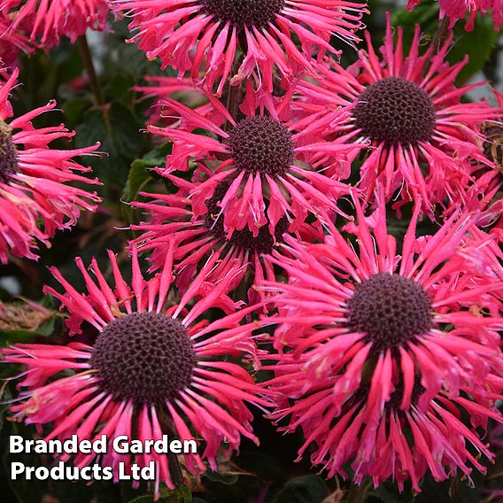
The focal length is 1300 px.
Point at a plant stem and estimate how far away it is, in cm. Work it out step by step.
Location: (90, 68)
Endpoints: (81, 36), (101, 104)
Span in pixels = sqrt((101 - 81)**2 + (104 - 36)**2) = 71 px
True span ~ 2.0 cm
Depth = focal length * true span / span in pixels = 1300 * 2.0 / 71 = 36.6 cm
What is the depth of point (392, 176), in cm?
31.9
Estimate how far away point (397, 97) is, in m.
0.330
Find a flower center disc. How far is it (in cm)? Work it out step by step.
Location: (144, 358)
Endpoints: (92, 355), (197, 360)
Span in pixels = sqrt((197 - 92)**2 + (360 - 355)**2) = 105 px
True span ~ 2.2 cm
Depth = focal length * true span / span in pixels = 1300 * 2.2 / 105 = 27.2 cm
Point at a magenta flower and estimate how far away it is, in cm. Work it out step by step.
Location: (143, 369)
Endpoints: (3, 352), (261, 390)
Span in pixels = sqrt((261 - 3)**2 + (390 - 352)**2) = 261 px
True span ~ 5.6 cm
Depth = focal length * true span / span in pixels = 1300 * 5.6 / 261 = 27.9 cm
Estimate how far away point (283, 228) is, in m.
0.310
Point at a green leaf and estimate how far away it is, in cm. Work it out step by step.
Location: (461, 37)
Endpoints: (393, 12), (491, 53)
Span in pixels = sqrt((491 - 393)**2 + (53 - 12)**2) = 106 px
True span ~ 3.2 cm
Depth = focal length * true span / span in pixels = 1300 * 3.2 / 106 = 39.2 cm
